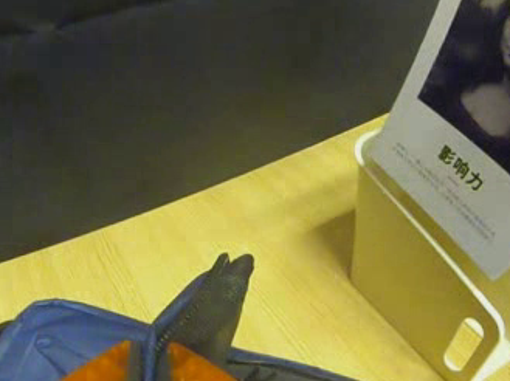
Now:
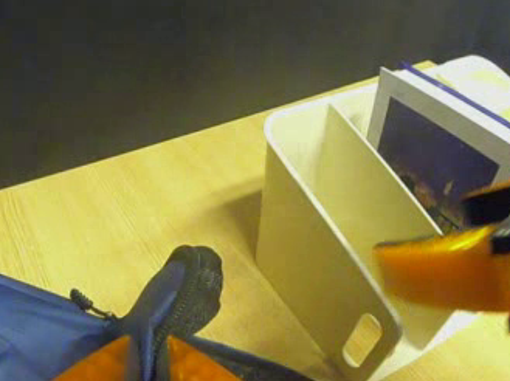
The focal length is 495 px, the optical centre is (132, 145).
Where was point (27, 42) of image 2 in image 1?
[115, 85]
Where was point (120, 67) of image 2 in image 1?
[205, 102]
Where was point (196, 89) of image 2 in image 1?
[278, 117]
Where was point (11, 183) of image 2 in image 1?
[107, 222]
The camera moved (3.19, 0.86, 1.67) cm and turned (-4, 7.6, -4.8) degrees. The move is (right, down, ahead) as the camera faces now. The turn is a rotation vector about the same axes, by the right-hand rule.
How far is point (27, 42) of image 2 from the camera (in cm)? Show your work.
In image 1: (115, 85)
Lens distortion: too large to triangulate
Depth by eye ≈ 51.7 cm
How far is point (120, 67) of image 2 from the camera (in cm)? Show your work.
In image 1: (205, 102)
Lens distortion: too large to triangulate
Depth by eye ≈ 58.7 cm
